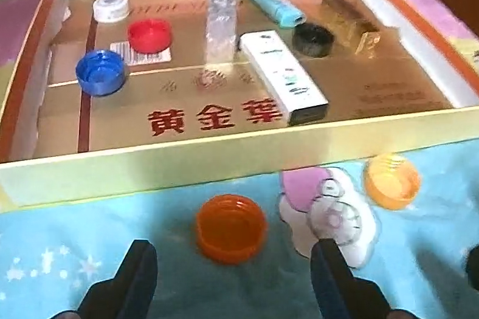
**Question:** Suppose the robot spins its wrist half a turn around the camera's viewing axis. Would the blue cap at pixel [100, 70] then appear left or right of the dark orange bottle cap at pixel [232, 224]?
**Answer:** Right

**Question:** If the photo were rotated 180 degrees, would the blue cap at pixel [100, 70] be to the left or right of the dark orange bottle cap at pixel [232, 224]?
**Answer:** Right

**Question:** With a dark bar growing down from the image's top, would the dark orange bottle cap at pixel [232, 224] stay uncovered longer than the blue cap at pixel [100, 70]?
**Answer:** Yes

